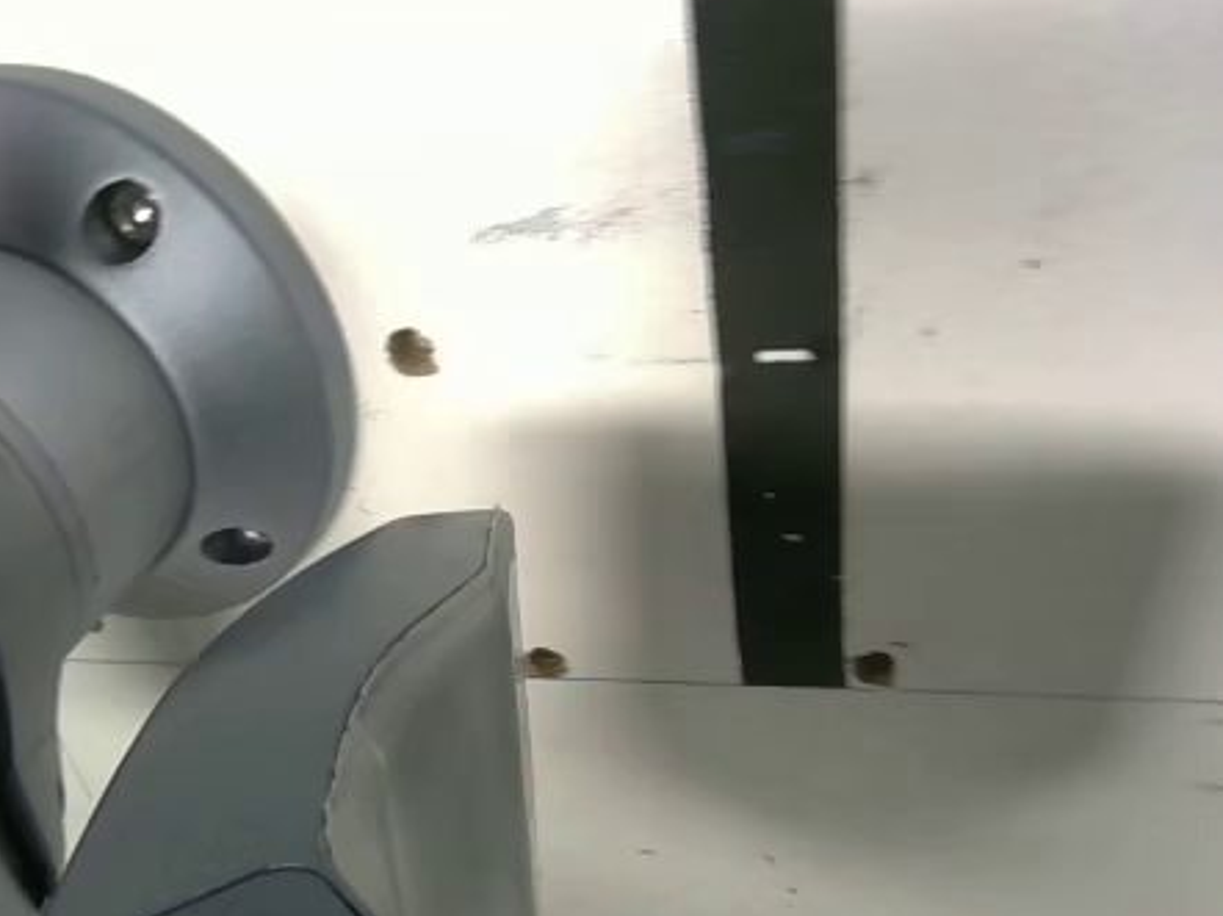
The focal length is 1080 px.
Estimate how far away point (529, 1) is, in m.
0.150
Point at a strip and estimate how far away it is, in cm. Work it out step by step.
Pixel: (765, 319)
Edge pixels: (715, 322), (839, 321)
Span in the image = sqrt((839 - 715)^2 + (322 - 321)^2) = 124 px
Real span ≈ 1.9 cm
Distance = focal length * real span / span in the image = 1080 * 1.9 / 124 = 16.5 cm
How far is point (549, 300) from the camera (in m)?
0.175
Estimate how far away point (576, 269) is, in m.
0.171
